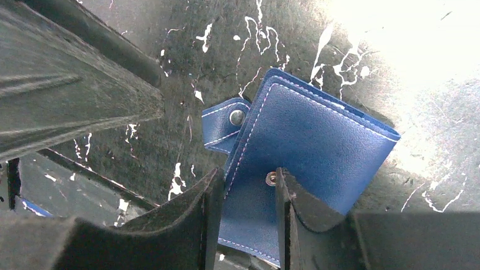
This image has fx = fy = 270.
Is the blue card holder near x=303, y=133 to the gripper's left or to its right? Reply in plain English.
Horizontally, the blue card holder near x=303, y=133 is offset from the gripper to the right.
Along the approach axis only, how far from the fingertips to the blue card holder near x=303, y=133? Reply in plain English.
Depth-wise, along the approach, the blue card holder near x=303, y=133 lies in front of the fingers by 1.0 centimetres.
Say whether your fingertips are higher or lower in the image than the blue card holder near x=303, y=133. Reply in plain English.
In the image, the fingertips appear lower than the blue card holder near x=303, y=133.
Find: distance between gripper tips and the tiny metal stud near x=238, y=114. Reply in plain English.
The straight-line distance between the gripper tips and the tiny metal stud near x=238, y=114 is 3.6 centimetres.
